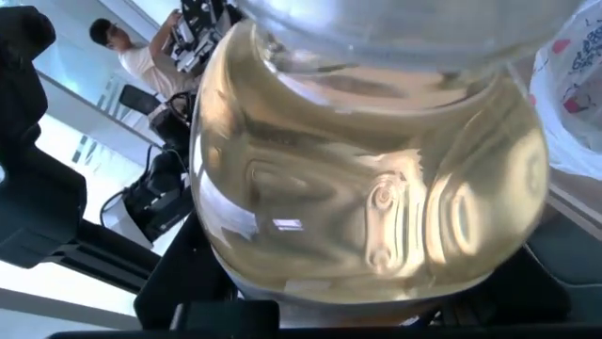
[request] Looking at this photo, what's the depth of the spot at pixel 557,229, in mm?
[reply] 1018 millimetres
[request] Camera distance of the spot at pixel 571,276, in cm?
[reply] 94.3 centimetres
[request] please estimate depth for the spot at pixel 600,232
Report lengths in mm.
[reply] 447 millimetres
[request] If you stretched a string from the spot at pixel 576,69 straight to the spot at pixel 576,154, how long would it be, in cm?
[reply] 18.0 centimetres
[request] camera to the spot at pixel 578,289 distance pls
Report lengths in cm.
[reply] 91.8 centimetres
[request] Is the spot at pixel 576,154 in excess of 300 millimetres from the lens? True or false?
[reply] true
